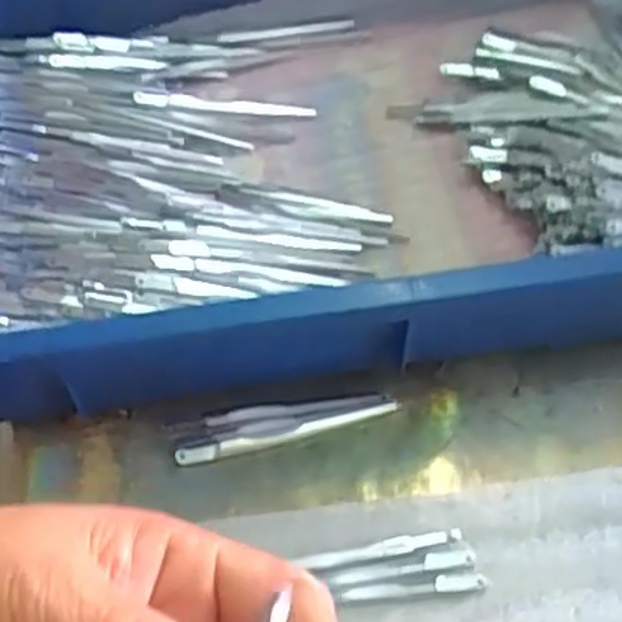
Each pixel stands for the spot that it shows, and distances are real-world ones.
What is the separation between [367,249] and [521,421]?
120mm

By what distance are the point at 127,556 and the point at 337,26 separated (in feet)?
1.42

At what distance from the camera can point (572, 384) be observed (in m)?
0.40

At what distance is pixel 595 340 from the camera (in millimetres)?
404

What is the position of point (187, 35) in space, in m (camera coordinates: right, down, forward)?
(-0.075, -0.165, 0.535)

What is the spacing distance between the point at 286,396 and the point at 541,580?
139 millimetres

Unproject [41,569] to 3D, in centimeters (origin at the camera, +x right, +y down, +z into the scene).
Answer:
(-6.0, 5.7, 18.2)

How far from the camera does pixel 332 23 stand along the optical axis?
557mm

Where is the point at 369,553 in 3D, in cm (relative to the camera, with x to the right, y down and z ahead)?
(2.4, 10.2, 35.0)

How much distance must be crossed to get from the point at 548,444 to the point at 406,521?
0.08 metres

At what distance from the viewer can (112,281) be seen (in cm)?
41.2

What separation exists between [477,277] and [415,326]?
33 millimetres

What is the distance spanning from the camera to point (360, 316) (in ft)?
1.14

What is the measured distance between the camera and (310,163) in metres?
0.49

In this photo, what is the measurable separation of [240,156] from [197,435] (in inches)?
7.02

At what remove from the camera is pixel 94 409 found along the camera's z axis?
0.39 metres

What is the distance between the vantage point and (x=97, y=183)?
0.47 m

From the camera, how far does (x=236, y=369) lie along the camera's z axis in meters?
0.39
